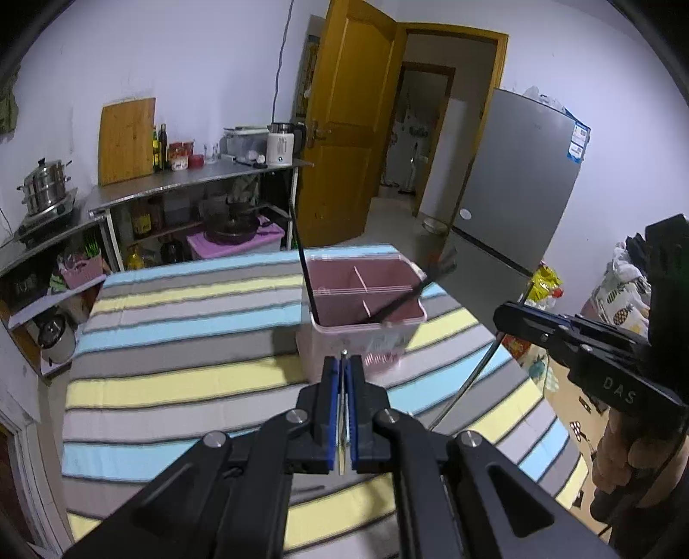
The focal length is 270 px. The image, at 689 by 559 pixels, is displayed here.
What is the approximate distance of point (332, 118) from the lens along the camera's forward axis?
139.8cm

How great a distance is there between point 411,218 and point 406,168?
1.31m

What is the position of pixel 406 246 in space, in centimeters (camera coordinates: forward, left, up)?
(238.3, -60.6, 45.3)

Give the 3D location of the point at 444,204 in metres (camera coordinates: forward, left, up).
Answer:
(2.847, -1.229, 1.079)

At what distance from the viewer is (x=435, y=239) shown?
104.76 inches

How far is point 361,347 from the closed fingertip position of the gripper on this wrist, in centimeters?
19.4

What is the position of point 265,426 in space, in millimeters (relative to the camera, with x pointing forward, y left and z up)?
(73, 23, -41)

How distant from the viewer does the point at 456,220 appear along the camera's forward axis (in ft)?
3.91

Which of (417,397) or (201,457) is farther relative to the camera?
(417,397)

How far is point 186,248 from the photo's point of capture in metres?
1.40

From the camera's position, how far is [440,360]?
0.40m

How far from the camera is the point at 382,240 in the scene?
240.9cm

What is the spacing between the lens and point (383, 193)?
3.54 metres

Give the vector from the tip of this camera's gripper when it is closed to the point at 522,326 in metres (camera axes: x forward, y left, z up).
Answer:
(0.001, -0.110, 0.016)

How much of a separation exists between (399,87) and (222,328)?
12.445 feet

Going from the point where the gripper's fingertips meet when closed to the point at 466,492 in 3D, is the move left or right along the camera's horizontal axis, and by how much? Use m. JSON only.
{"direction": "right", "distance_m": 0.033}

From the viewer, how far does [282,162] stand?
1.24 m

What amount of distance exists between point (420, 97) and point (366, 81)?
2.18 meters

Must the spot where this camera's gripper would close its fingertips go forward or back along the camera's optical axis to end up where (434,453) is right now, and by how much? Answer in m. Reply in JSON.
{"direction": "back", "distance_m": 0.070}

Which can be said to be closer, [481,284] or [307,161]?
[481,284]

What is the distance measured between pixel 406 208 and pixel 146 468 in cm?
358.3

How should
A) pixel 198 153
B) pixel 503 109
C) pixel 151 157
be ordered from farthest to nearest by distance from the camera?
pixel 198 153 > pixel 151 157 > pixel 503 109

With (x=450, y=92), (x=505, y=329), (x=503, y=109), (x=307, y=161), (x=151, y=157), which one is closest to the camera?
(x=505, y=329)

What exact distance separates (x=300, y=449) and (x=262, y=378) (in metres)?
0.29

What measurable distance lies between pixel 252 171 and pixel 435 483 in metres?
1.33

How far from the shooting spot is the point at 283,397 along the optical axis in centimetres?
31.7

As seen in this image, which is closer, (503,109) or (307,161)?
(503,109)
